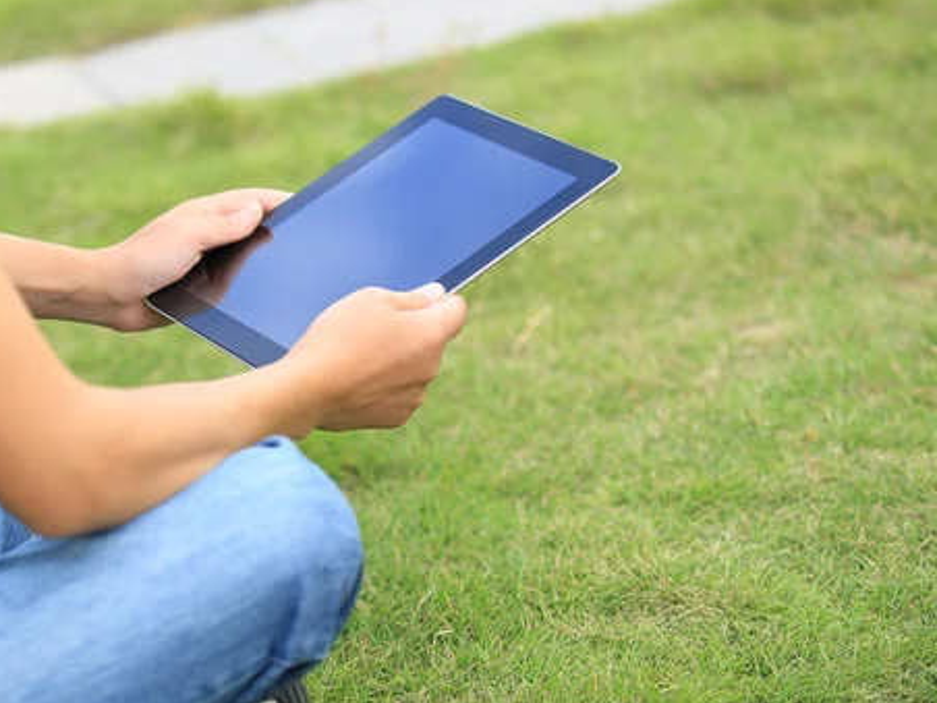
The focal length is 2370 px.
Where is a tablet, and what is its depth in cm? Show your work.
Pixel: (384, 225)
Opposite edges: (173, 320), (583, 150)
Size in pixels = sqrt((583 - 173)^2 + (320 - 150)^2) = 444 px
Real size: about 26.5 cm
Depth = focal length * real size / size in pixels = 2370 * 26.5 / 444 = 141.5 cm
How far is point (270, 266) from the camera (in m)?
1.41
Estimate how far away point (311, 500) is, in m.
1.18
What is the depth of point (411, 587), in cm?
155.2
